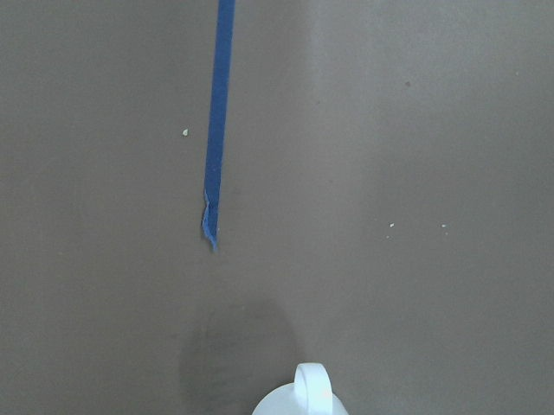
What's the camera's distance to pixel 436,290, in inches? Approximately 10.4in.
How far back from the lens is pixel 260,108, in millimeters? Roughly 248mm.
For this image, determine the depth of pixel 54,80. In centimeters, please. Around 23.4cm.
